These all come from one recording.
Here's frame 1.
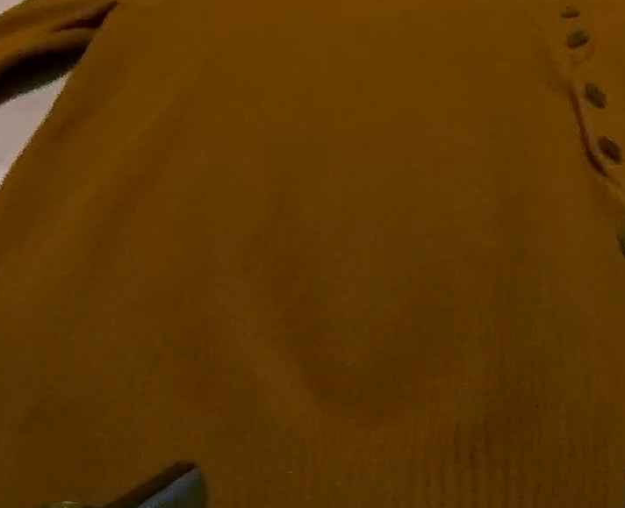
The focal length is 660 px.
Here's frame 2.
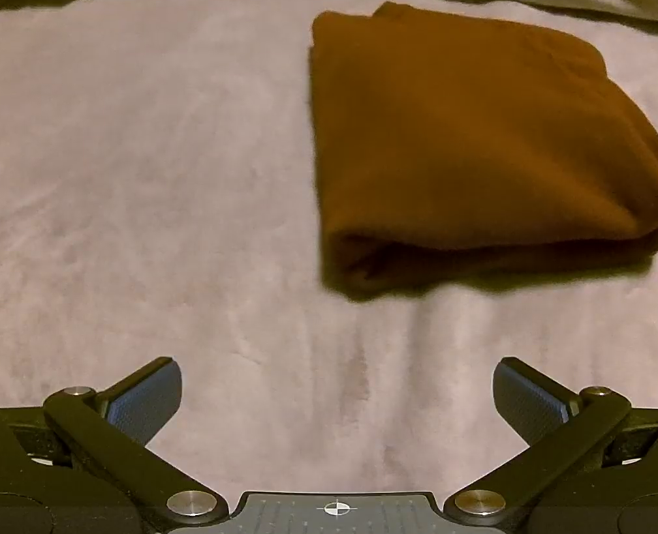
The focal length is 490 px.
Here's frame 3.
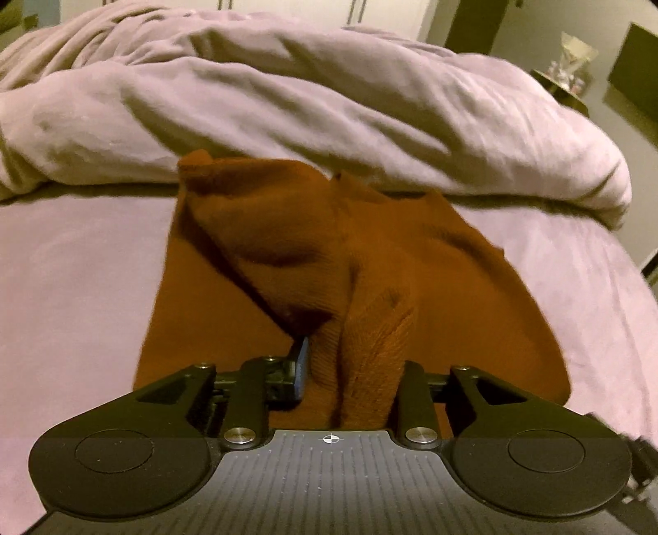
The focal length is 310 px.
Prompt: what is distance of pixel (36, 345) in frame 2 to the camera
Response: 26.9 centimeters.

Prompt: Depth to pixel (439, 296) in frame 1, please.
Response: 19.4 centimeters.

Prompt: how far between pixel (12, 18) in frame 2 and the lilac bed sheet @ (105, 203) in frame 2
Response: 40.7 centimeters.

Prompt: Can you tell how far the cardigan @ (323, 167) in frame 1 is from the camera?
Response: 23.6 centimeters.

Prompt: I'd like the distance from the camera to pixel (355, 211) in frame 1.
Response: 22.1 centimeters.

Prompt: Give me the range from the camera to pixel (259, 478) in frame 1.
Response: 16.7 centimeters.

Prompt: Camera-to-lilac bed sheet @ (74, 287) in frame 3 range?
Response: 19.2 centimeters.

